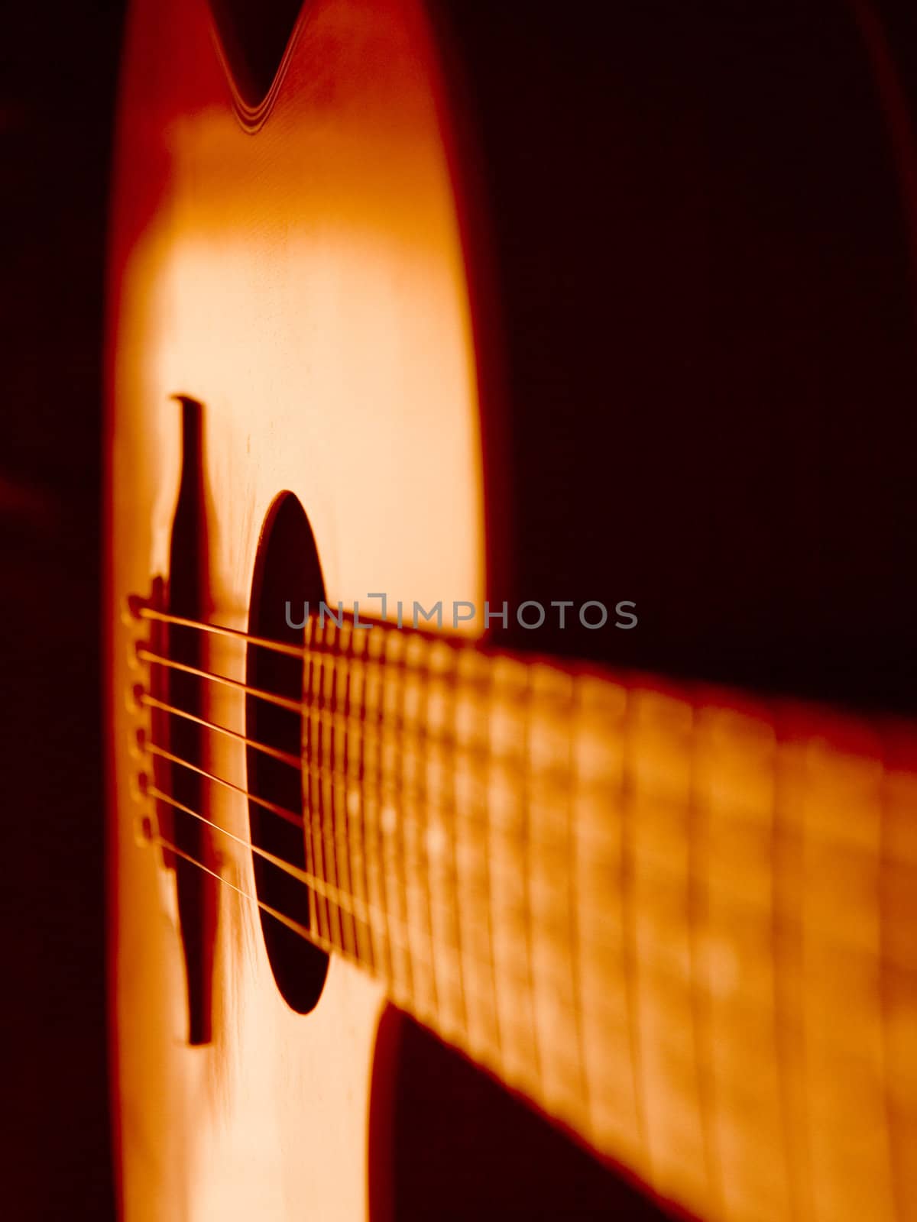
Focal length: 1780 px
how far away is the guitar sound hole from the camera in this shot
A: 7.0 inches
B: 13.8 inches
B: 13.8 inches

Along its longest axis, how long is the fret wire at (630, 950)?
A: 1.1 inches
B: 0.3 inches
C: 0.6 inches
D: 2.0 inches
D: 2.0 inches

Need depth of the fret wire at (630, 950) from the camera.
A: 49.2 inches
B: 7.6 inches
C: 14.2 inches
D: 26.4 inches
B: 7.6 inches

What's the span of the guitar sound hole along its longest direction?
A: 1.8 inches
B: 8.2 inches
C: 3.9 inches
C: 3.9 inches

